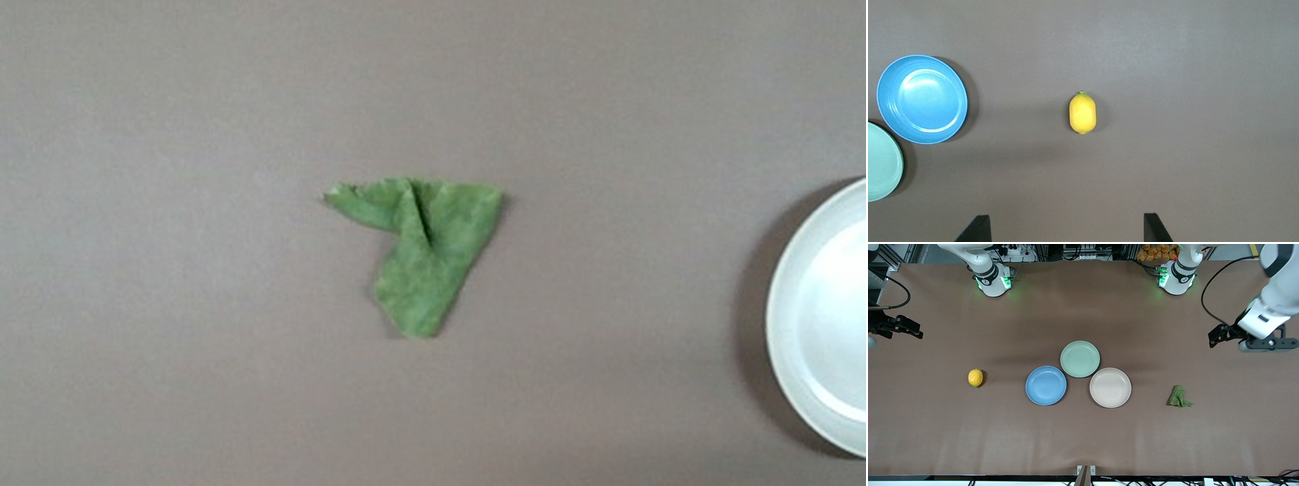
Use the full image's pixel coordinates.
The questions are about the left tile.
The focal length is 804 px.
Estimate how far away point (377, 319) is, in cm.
55.8
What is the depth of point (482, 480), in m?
0.566
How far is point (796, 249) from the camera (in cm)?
53.9
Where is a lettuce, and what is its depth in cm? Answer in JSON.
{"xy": [424, 245], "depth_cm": 54.1}
